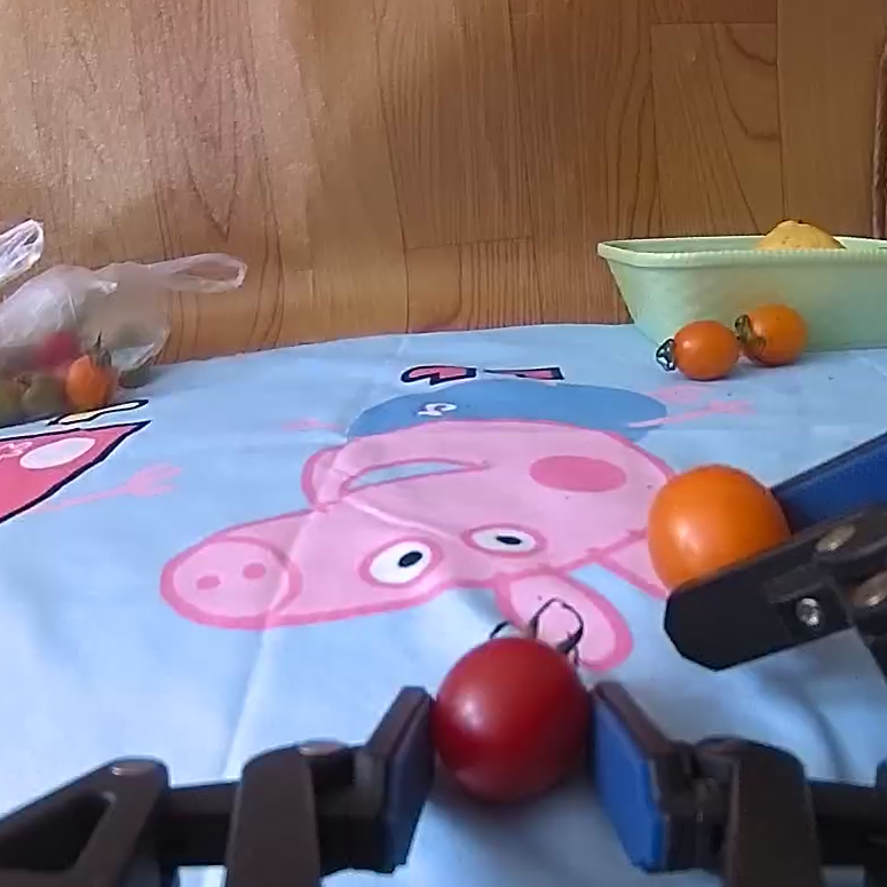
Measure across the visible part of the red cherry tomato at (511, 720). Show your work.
True span ~ 3.0 cm
Opposite edges: (511, 636), (511, 805)
Span in pixels = 805 - 636 = 169 px
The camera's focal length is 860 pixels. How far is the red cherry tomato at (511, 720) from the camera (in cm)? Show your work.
Distance from the camera = focal length * true span / span in pixels = 860 * 3.0 / 169 = 15.3 cm
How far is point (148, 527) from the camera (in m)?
0.27
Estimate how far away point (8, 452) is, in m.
0.38
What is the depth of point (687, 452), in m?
0.29
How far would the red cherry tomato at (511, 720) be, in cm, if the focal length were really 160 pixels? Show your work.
Distance from the camera = focal length * true span / span in pixels = 160 * 3.0 / 169 = 2.8 cm
